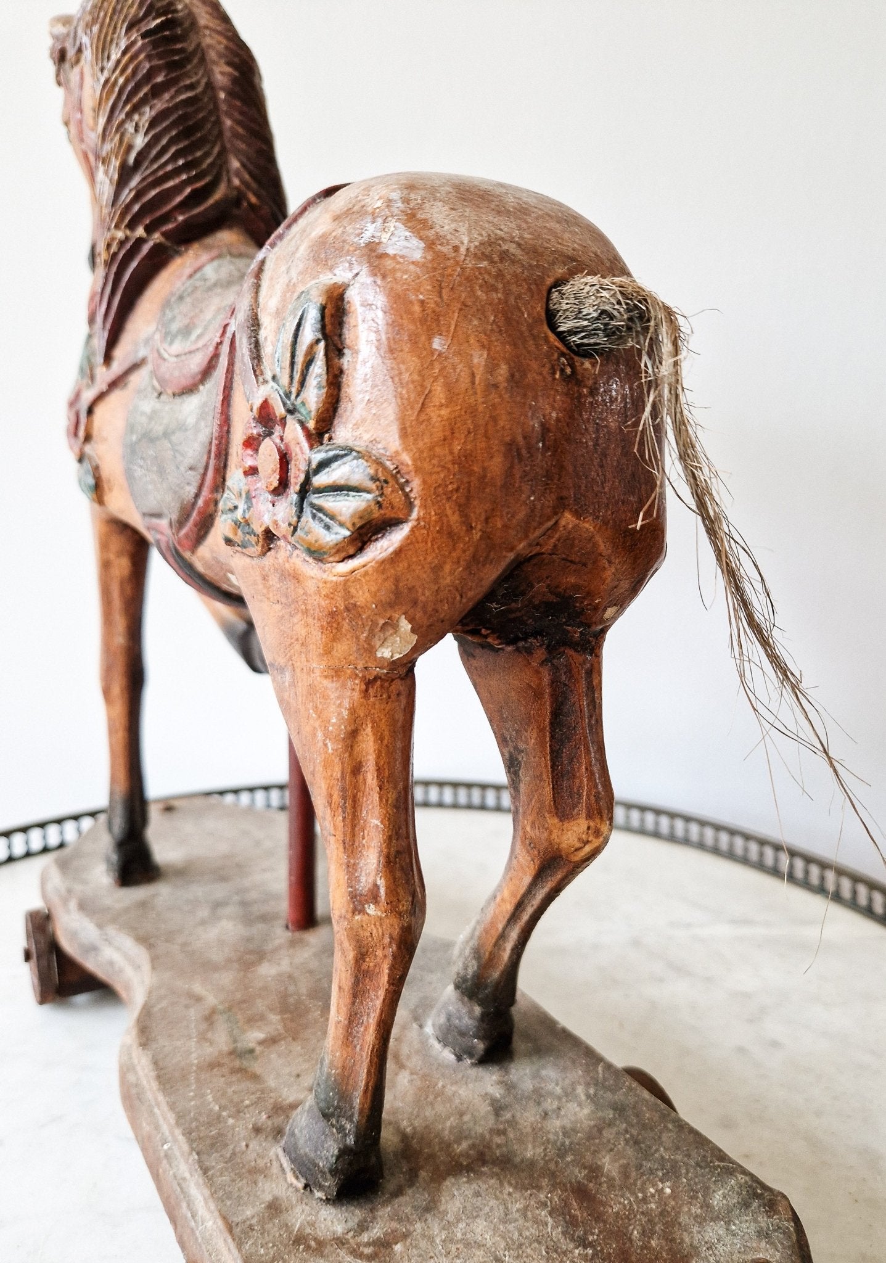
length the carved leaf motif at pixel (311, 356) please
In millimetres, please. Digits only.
43
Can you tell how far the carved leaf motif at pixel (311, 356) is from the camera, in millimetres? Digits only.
386
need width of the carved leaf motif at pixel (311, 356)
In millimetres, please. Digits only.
18
